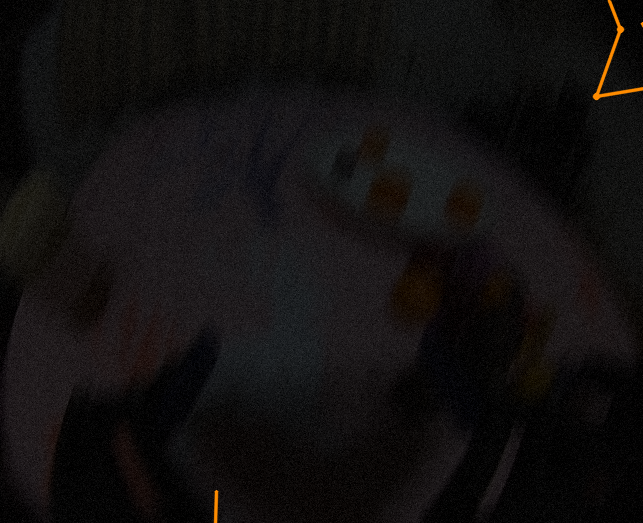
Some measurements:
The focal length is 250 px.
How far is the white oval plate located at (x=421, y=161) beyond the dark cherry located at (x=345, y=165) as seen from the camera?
7.0 cm
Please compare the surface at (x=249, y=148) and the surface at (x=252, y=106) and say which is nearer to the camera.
the surface at (x=249, y=148)
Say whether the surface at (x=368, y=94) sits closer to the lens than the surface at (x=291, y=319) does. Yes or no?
no
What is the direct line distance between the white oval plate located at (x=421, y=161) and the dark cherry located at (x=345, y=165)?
15.8 cm
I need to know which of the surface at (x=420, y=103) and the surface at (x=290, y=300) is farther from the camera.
the surface at (x=420, y=103)
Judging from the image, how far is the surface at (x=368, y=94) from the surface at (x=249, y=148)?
95.9 cm
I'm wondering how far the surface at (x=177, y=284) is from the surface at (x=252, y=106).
49.9 cm
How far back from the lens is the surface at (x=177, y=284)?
17.7 cm
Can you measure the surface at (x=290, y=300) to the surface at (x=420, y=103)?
135.0 cm
